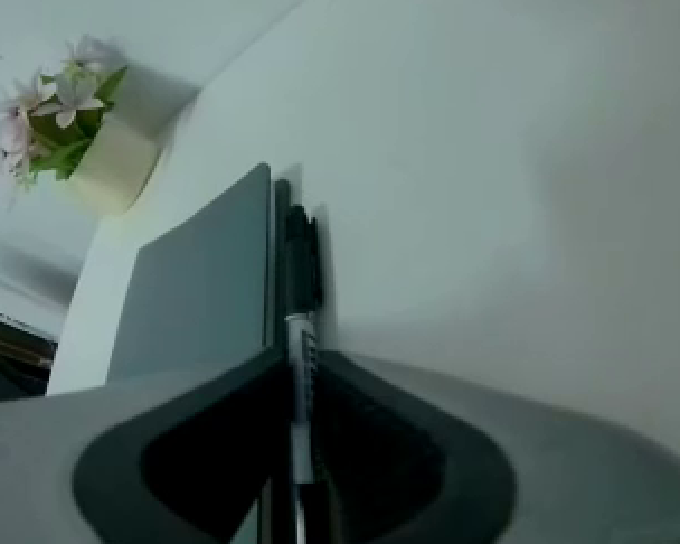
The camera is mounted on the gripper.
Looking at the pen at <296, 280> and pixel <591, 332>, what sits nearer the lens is pixel <591, 332>.
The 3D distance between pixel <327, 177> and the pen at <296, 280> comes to 5.7 cm.
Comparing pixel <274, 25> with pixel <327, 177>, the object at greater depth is pixel <274, 25>.
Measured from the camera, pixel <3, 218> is 59.4 cm away.
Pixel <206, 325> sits 15.6 cm from the camera.
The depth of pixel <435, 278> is 11.6 cm.
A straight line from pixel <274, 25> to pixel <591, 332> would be 38.8 cm long.
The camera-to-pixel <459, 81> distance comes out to 13.3 cm.
